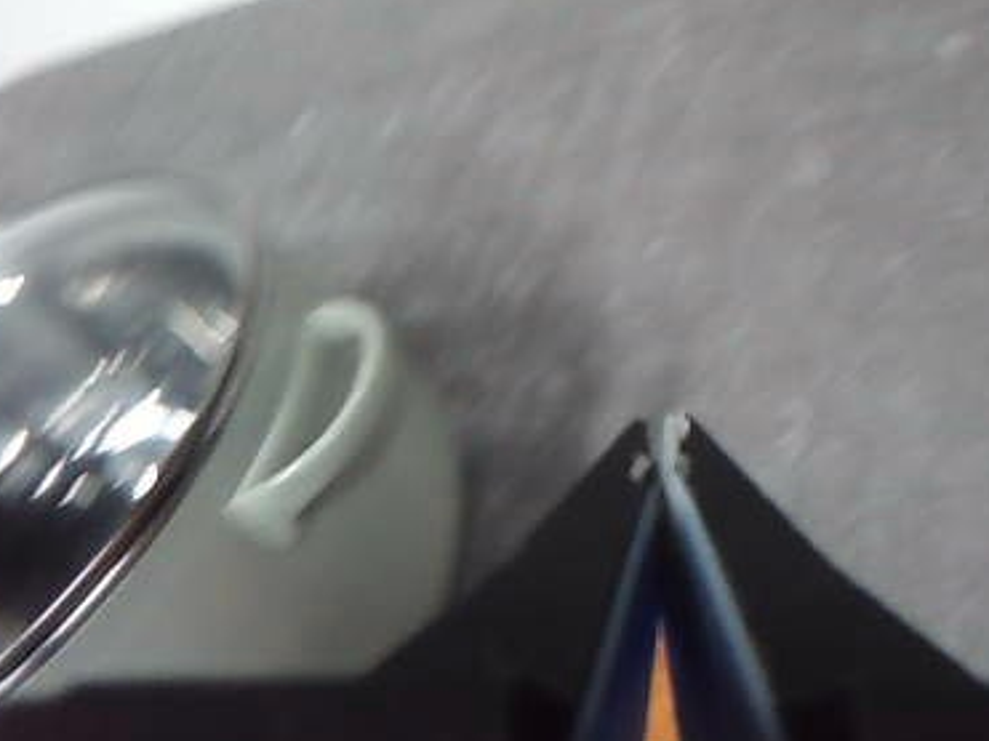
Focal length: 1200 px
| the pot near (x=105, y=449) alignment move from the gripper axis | left 0.211 m and down 0.175 m |
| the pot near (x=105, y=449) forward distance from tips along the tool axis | 0.280 m |
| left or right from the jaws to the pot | left |
